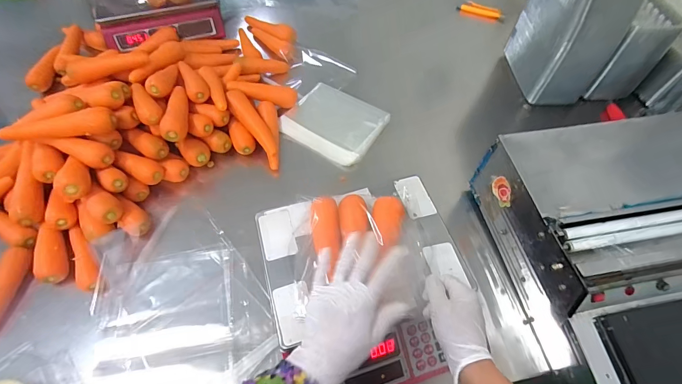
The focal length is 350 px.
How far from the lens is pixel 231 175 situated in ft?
2.657

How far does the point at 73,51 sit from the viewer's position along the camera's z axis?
930 millimetres

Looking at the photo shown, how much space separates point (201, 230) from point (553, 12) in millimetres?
867

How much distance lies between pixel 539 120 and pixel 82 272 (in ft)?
3.461

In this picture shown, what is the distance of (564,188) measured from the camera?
558 mm

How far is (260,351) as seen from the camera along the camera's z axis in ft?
1.809

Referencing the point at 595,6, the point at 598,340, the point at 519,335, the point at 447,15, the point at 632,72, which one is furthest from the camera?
the point at 447,15

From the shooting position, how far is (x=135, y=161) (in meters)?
0.684

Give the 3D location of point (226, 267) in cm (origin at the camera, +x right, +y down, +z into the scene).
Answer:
(-20.9, 13.7, 63.4)

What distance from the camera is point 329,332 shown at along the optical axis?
38.3cm

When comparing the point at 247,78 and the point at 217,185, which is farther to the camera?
the point at 247,78

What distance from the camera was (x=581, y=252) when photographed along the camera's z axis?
504 millimetres

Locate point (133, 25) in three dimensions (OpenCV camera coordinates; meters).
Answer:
(-0.545, -0.437, 0.913)

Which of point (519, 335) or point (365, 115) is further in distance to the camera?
point (365, 115)

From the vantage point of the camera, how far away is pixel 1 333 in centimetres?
58.3

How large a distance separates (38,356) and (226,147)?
466 mm

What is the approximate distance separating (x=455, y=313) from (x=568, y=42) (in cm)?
66.8

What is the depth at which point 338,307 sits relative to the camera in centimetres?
39.4

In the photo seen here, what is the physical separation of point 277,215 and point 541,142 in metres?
0.466

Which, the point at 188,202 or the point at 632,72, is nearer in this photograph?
the point at 188,202

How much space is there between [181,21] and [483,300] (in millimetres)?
999

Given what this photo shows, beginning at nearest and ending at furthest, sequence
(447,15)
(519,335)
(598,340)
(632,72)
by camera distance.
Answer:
(598,340) < (519,335) < (632,72) < (447,15)

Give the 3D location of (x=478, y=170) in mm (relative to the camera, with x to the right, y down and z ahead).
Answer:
(271, -43, 687)
